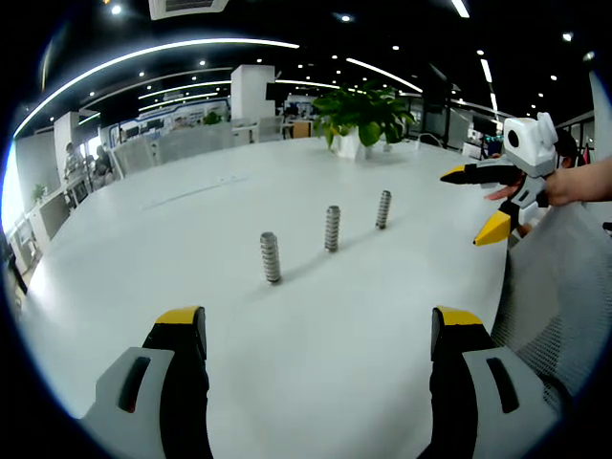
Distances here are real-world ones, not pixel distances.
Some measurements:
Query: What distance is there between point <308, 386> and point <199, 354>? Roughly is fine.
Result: 4 inches.
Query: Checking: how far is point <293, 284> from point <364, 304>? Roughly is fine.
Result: 3 inches.
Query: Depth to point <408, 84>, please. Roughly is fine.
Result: 171 inches.
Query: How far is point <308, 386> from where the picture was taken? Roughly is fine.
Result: 4 inches.
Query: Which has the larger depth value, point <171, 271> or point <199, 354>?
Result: Point <171, 271>.
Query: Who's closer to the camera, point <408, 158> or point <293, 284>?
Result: Point <293, 284>.
